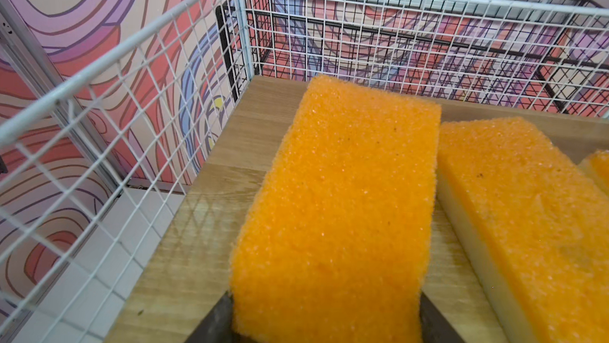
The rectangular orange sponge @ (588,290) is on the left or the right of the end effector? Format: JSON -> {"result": "right"}
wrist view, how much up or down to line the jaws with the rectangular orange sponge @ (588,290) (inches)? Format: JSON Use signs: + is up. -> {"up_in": 0.3}
